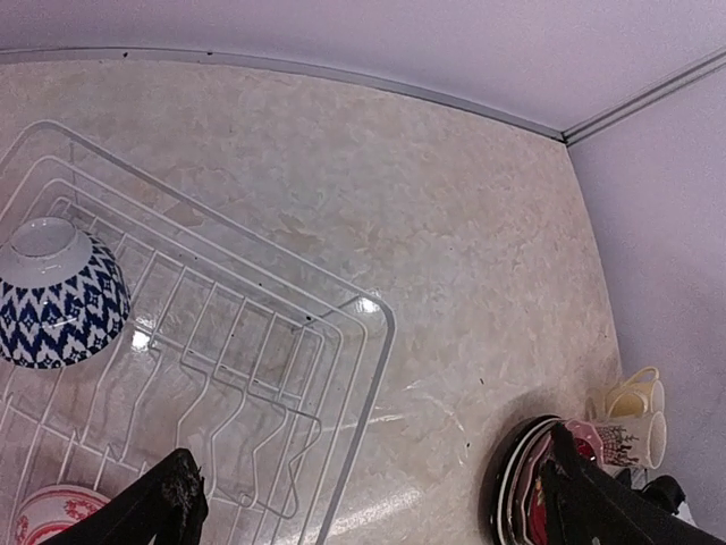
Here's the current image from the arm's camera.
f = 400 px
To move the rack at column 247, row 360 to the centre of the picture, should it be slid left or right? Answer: right
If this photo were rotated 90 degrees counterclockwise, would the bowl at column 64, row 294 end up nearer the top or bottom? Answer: bottom
